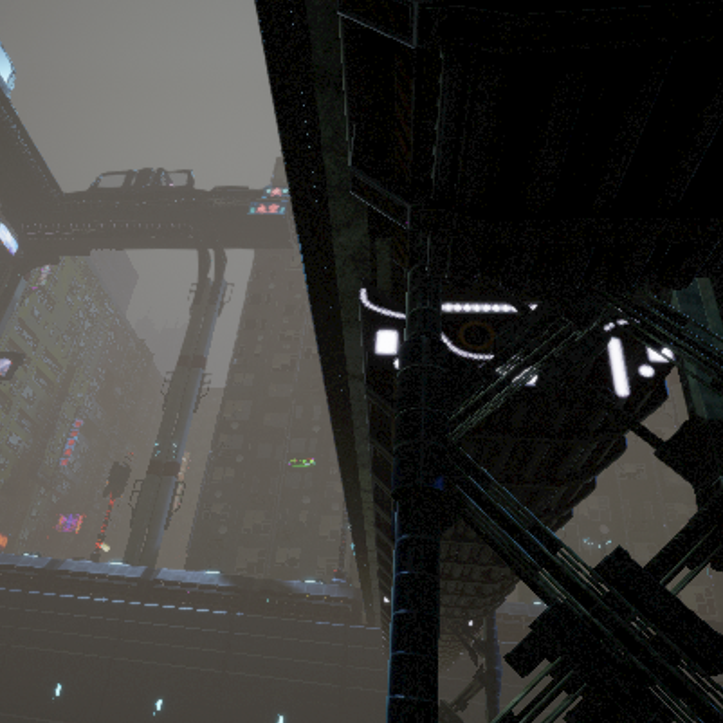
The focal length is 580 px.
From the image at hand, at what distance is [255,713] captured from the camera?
26247 millimetres

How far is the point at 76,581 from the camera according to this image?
30.6m

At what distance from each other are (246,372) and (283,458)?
919 centimetres

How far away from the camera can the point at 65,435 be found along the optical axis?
72.1m

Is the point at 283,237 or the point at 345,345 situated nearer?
the point at 345,345

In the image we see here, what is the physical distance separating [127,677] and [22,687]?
5658 millimetres

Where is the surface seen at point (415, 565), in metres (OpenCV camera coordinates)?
(0.35, 1.36, 3.79)

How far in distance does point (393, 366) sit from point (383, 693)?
2537 cm

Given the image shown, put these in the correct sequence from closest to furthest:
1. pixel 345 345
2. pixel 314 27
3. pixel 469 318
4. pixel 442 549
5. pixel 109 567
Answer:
pixel 314 27
pixel 469 318
pixel 345 345
pixel 442 549
pixel 109 567

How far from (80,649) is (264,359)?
90.8 ft

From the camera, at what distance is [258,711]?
26.3m

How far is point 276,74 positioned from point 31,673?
33.2 m

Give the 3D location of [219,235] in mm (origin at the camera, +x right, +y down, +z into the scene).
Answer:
(-11764, -10165, 47137)

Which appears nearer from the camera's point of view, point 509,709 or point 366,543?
point 509,709

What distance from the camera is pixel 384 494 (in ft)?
33.8

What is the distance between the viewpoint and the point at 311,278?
307 inches

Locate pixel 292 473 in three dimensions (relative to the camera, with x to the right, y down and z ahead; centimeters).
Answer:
(-545, 876, 4402)

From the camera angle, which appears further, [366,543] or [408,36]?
[366,543]

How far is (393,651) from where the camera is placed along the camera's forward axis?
356cm

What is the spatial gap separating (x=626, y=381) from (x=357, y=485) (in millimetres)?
8137

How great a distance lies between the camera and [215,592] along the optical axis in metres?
29.8

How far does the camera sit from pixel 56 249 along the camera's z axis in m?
48.7

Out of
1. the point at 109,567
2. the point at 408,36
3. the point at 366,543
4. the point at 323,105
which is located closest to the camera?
the point at 408,36
